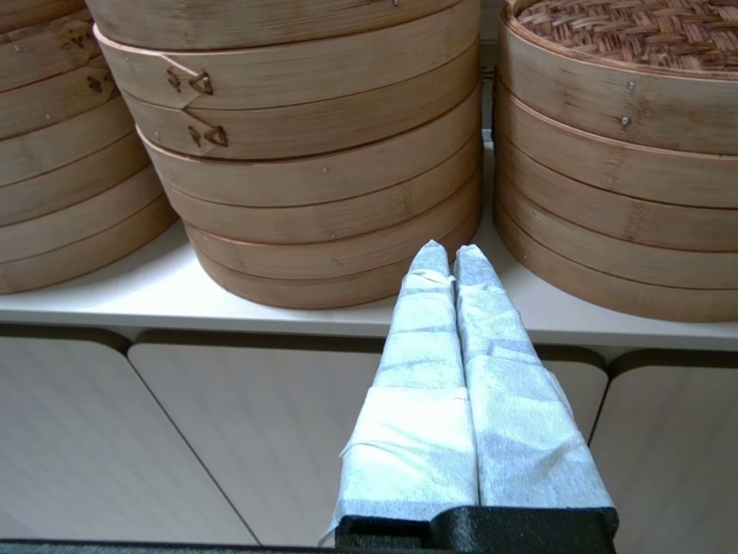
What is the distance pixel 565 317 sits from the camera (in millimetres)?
361

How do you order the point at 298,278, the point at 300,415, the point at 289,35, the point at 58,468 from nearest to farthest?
the point at 289,35 → the point at 298,278 → the point at 300,415 → the point at 58,468

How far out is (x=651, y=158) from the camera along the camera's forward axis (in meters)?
0.278

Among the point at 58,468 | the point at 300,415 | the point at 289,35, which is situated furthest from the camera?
the point at 58,468

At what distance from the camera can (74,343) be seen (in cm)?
48.4

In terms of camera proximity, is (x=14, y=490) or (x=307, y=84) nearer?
(x=307, y=84)

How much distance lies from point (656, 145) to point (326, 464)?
471 mm

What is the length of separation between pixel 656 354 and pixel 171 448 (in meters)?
0.539

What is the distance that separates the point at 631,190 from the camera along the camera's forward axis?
294 mm

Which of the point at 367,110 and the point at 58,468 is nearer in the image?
the point at 367,110

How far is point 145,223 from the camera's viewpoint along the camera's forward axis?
1.625ft

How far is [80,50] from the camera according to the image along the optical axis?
0.401 m

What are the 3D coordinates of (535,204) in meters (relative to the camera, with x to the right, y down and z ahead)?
(0.121, -0.053, 0.356)

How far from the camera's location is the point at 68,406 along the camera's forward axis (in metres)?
0.583

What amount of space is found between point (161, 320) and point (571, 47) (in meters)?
0.375

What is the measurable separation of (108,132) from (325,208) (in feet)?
0.757

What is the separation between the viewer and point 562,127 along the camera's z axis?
30.2 cm

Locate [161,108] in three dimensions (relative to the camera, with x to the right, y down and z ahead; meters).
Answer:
(-0.127, -0.104, 0.319)

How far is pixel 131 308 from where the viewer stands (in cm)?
44.5

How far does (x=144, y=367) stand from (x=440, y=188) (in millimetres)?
330

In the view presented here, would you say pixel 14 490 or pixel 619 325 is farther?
pixel 14 490

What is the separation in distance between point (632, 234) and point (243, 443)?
0.461 meters

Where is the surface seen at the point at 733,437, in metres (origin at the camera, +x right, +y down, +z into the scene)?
(0.313, 0.138, 0.402)
